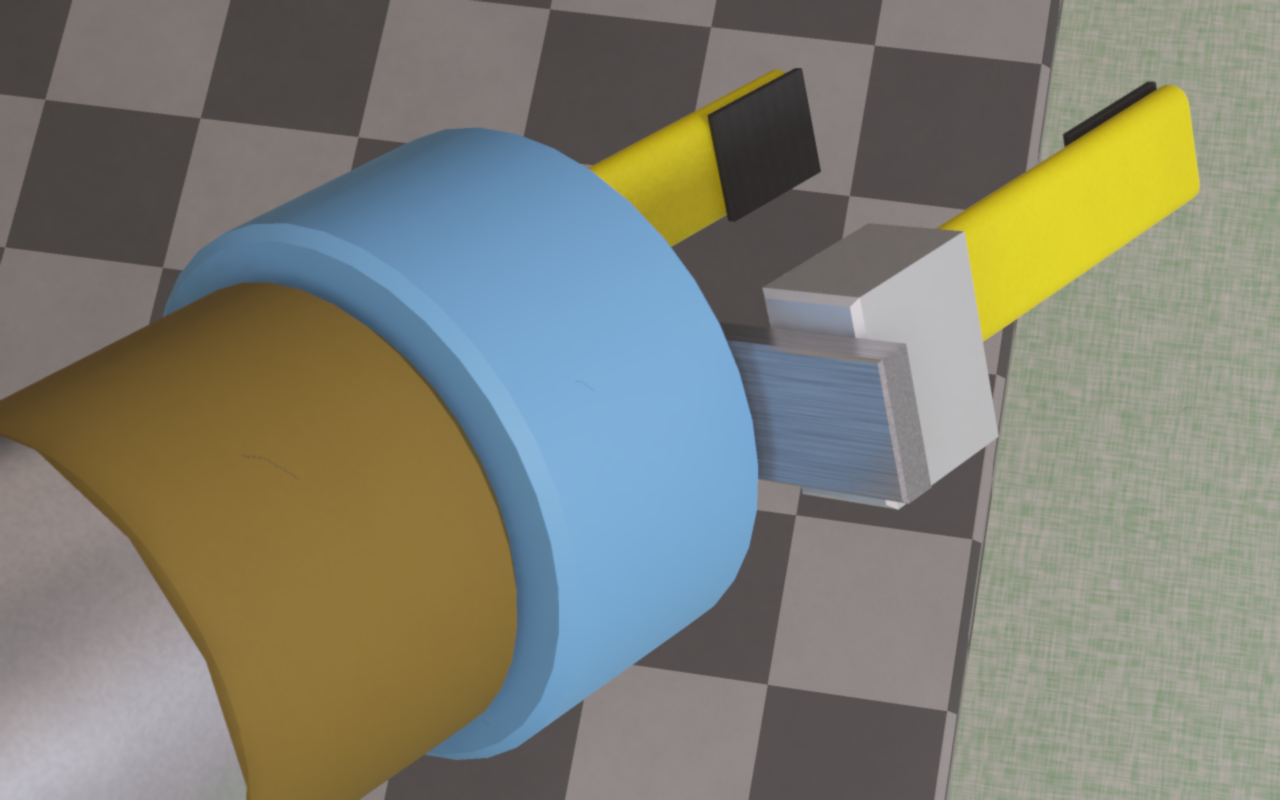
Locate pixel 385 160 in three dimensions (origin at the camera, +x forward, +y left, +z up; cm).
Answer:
(38.4, 3.4, 3.2)

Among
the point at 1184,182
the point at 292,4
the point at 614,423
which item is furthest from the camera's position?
the point at 292,4

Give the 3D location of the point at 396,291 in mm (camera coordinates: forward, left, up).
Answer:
(354, 30, 13)

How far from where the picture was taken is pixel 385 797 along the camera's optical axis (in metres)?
0.72

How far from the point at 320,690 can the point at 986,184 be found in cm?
45.8

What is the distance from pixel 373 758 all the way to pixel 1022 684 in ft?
4.25

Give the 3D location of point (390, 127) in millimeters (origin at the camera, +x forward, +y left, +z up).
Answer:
(788, 68, 74)

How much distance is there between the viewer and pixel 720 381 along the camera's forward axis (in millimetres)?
372

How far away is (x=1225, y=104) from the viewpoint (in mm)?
1725

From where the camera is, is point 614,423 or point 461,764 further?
point 461,764

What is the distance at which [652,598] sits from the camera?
1.219 ft

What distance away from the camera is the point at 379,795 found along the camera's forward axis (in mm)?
723

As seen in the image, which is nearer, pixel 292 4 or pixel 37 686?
pixel 37 686

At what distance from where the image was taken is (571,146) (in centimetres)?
78.1

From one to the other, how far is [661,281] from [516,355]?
27 millimetres

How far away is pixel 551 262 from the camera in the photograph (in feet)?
1.19

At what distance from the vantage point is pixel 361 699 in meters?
0.34

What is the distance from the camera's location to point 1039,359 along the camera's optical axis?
1.68 m

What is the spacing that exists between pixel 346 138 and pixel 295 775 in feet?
1.54

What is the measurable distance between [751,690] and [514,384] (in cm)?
38.2

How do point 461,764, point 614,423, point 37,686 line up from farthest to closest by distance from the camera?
1. point 461,764
2. point 614,423
3. point 37,686

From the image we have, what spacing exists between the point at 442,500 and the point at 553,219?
0.04m
